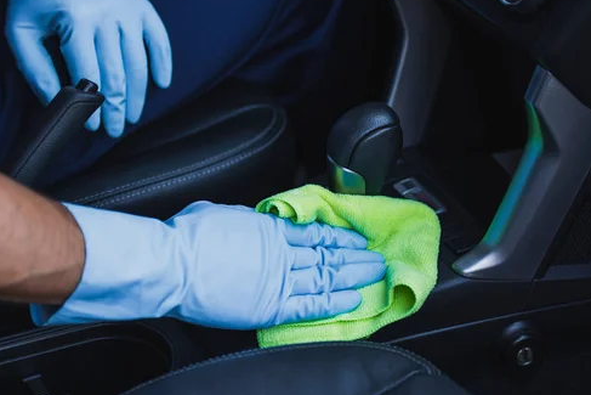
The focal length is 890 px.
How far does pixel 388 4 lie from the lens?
1.31 metres

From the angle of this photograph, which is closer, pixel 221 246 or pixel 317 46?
pixel 221 246

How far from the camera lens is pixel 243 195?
1.08 meters

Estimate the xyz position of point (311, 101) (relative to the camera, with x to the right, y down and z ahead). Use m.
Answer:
(0.03, -0.16, 1.45)

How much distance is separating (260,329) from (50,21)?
448 mm

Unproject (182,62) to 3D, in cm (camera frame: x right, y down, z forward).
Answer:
(-14, -17, 111)

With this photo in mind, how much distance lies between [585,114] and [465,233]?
0.70 ft

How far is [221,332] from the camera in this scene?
97cm

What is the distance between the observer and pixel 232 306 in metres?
0.87

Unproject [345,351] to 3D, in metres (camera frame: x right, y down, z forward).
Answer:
(0.04, 0.14, 0.79)

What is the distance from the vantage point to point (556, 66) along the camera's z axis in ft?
2.96

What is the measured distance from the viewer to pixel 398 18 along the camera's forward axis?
3.91ft

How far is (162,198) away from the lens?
40.1 inches

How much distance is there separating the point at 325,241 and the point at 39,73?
0.39m

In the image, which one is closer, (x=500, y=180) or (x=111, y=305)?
(x=111, y=305)

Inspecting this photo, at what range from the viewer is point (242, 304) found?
0.87 m

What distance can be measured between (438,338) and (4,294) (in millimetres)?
512

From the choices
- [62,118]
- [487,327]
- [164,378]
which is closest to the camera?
[164,378]

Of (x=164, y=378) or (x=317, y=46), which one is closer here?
(x=164, y=378)

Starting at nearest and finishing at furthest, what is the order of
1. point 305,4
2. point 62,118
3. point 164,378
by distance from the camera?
point 164,378
point 62,118
point 305,4

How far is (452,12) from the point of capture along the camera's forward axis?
1204mm

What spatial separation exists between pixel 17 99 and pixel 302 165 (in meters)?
0.60

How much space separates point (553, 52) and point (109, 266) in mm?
484
